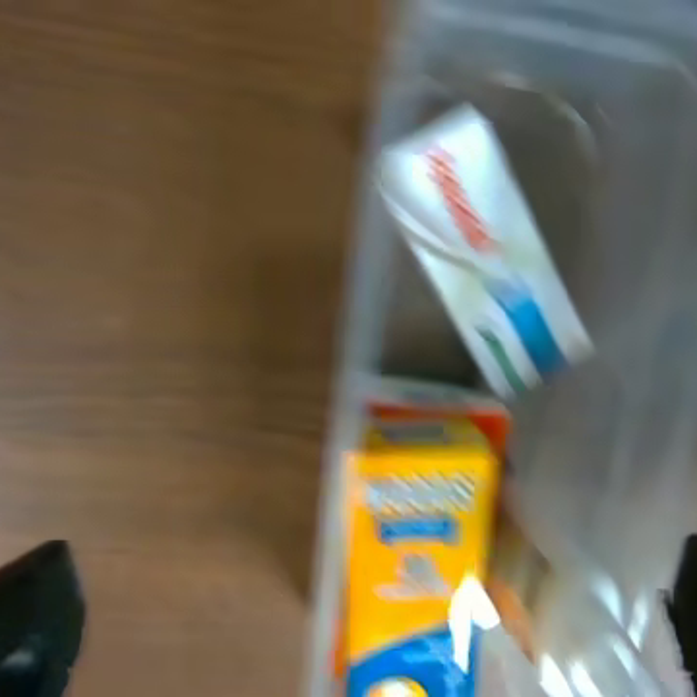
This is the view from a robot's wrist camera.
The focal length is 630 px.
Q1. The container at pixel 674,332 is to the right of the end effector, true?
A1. Yes

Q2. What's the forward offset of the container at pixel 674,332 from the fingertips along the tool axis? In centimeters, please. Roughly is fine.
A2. About 23 cm, forward only.

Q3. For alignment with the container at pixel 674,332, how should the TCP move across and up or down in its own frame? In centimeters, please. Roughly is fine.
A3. Move 16 cm right and 7 cm down.

